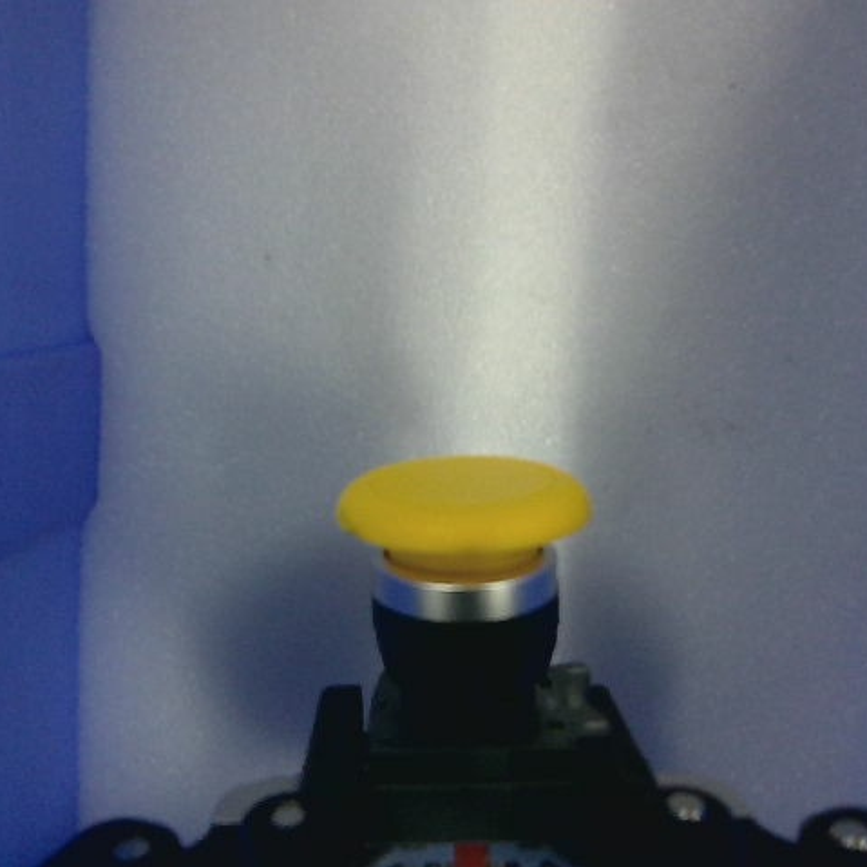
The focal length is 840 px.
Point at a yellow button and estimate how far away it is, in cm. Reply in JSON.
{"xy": [467, 516], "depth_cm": 13.6}
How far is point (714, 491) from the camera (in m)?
0.169
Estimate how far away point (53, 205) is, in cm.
14.6
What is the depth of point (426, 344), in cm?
16.4
